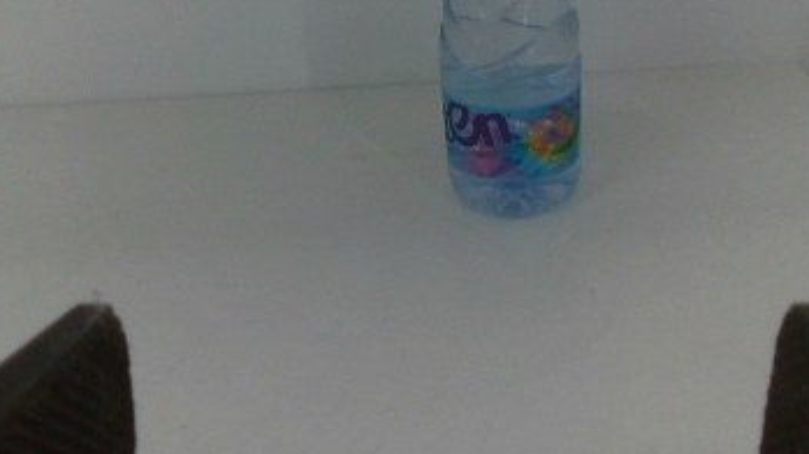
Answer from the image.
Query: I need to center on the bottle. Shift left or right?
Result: right
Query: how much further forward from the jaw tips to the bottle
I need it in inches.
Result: 13.6
